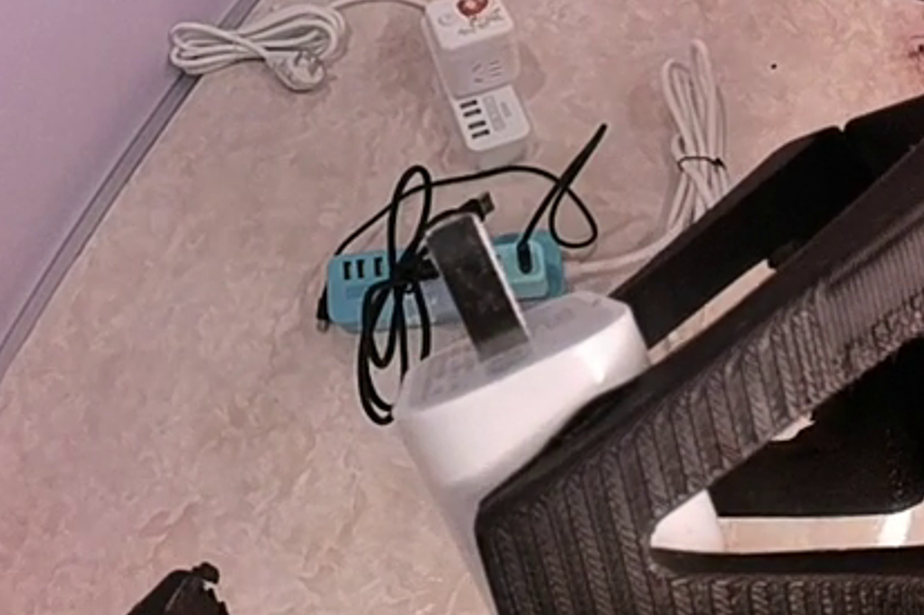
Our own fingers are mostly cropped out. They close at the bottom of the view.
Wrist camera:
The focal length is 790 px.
The displacement from the fingertips to the metal prong at (491, 332) in the end-effector frame is 0 cm to the right, 4 cm up and 0 cm forward.
